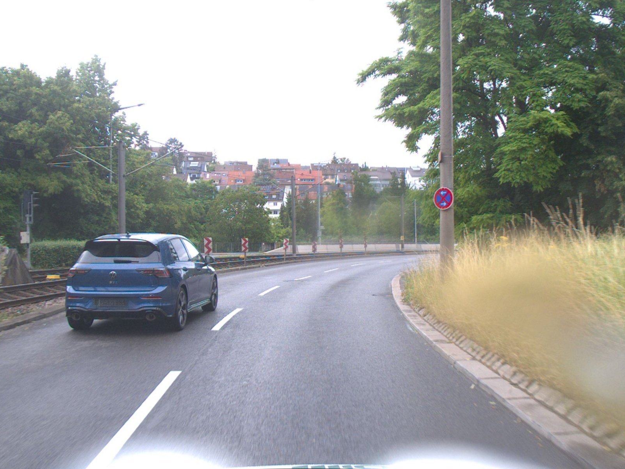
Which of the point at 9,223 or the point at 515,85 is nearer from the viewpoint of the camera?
the point at 515,85

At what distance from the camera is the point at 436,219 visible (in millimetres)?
25920

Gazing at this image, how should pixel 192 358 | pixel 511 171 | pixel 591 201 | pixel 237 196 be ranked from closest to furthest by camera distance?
pixel 192 358, pixel 511 171, pixel 591 201, pixel 237 196

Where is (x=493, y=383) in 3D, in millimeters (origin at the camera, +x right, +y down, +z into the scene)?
(1818, 1431, 6370)

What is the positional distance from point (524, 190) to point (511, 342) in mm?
19635

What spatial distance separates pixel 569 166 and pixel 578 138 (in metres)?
1.20

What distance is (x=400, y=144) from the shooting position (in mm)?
25670

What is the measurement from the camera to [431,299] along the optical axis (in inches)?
441

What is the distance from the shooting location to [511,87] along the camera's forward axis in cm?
2279

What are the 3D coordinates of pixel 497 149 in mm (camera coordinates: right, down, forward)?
(7905, -3455, 26980)

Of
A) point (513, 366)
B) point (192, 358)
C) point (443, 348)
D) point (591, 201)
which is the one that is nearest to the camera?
point (513, 366)

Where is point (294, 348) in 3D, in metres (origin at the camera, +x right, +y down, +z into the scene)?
(-0.24, 1.44, 8.33)

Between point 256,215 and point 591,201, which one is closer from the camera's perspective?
point 591,201

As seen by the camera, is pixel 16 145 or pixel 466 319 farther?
pixel 16 145

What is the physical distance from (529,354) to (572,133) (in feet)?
57.7

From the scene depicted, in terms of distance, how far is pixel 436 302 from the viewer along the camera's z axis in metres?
10.6

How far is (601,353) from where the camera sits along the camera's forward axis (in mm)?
4758

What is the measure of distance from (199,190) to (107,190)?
2800cm

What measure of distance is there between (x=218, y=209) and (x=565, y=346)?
62.7 meters

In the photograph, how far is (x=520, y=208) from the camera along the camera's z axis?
84.8 feet

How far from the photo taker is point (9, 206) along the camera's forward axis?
139 feet

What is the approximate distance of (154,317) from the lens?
8575 mm

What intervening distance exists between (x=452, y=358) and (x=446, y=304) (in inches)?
105
